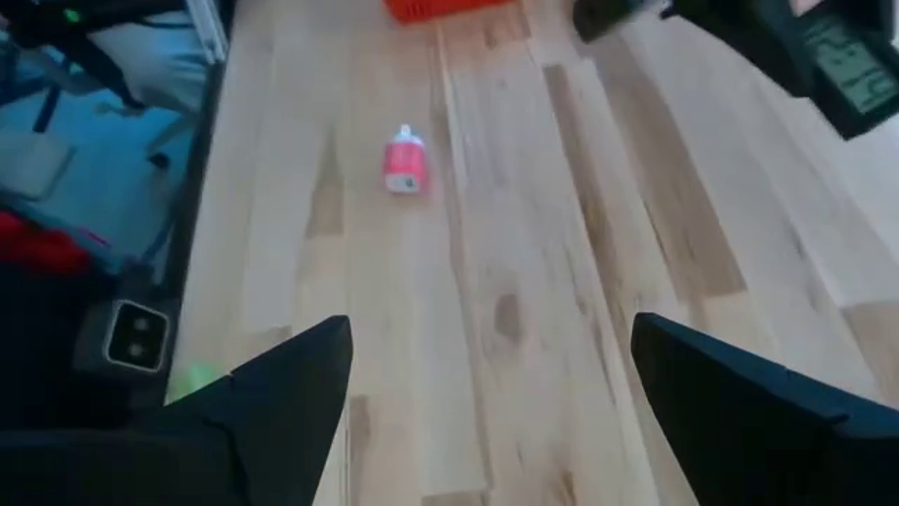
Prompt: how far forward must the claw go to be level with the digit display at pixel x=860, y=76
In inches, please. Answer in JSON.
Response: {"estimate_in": 5.2}

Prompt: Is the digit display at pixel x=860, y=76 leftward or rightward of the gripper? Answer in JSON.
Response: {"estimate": "right"}

